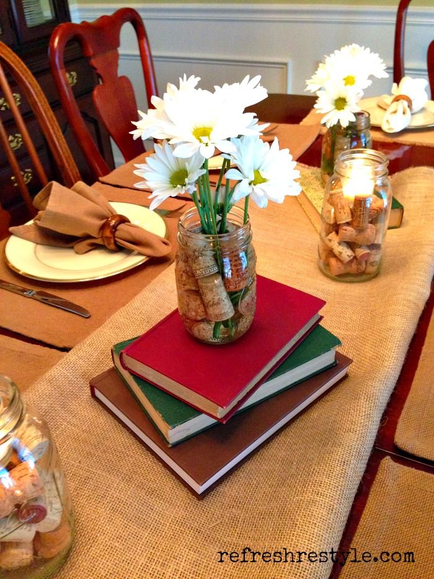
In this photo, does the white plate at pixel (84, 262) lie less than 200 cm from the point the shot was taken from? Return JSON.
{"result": true}

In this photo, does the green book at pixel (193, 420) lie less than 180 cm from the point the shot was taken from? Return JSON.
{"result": true}

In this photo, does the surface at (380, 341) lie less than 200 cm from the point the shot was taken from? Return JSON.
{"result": true}

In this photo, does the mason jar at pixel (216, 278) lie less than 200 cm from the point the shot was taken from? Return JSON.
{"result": true}

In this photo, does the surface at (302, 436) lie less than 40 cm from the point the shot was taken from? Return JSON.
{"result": false}

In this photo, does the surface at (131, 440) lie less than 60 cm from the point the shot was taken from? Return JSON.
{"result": false}

